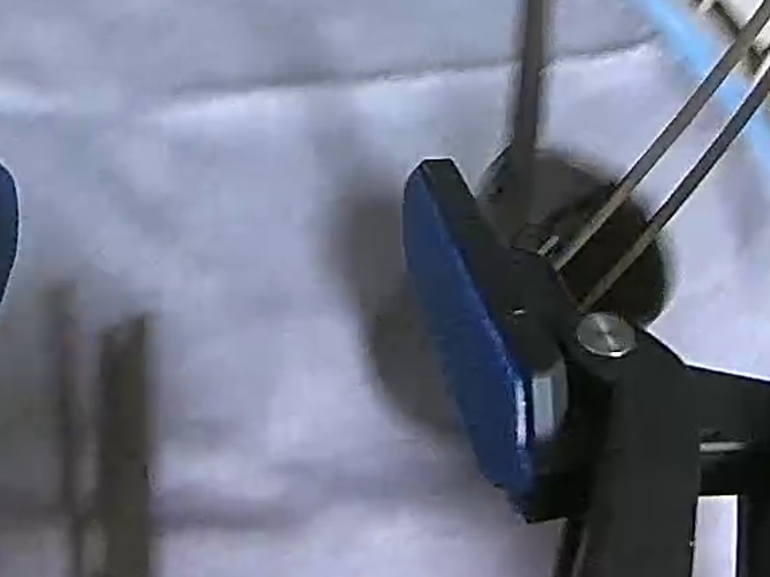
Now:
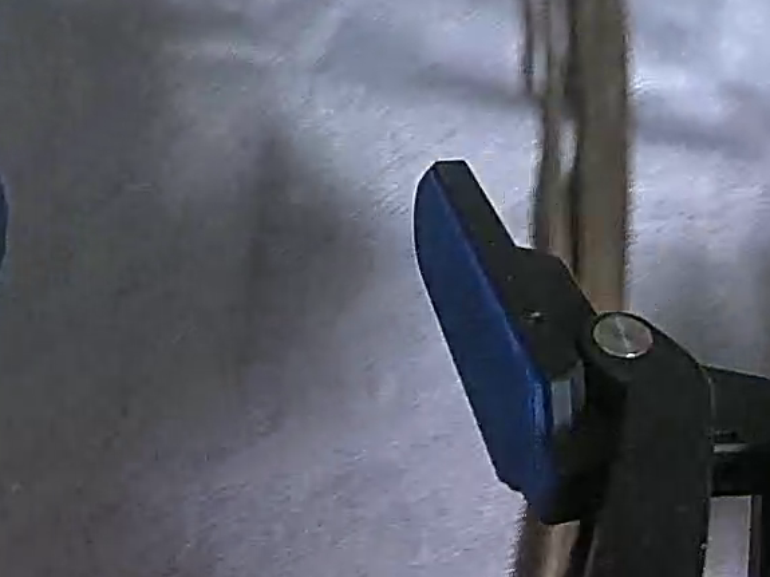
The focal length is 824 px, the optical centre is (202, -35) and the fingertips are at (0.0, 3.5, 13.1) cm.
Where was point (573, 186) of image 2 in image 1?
out of view
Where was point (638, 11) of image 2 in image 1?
[170, 416]
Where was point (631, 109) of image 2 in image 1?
[156, 511]
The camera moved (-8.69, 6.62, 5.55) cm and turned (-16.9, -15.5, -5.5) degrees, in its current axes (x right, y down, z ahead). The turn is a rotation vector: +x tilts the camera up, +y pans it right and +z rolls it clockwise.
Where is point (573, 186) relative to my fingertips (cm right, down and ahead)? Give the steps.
Same point in image 1: out of view, so can't triangulate
Depth ≈ 20.9 cm
Right of the camera ≈ 10.4 cm
Down from the camera ≈ 6.2 cm
From the fingertips = (right, down, depth) - fingertips = (10.4, 6.2, 20.9) - (0.0, 3.5, 13.1) = (10.4, 2.7, 7.8) cm
If I closed now, would that point be between the fingertips? no
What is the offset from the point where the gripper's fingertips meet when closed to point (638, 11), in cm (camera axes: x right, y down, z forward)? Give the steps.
Same point in image 1: (170, 416)
Lens distortion: too large to triangulate
Depth ≈ 24.6 cm
Right of the camera ≈ 14.4 cm
Down from the camera ≈ 1.5 cm
From the fingertips = (right, down, depth) - fingertips = (14.4, 1.5, 24.6) - (0.0, 3.5, 13.1) = (14.4, -2.0, 11.5) cm
If I closed now, would that point be between the fingertips? no
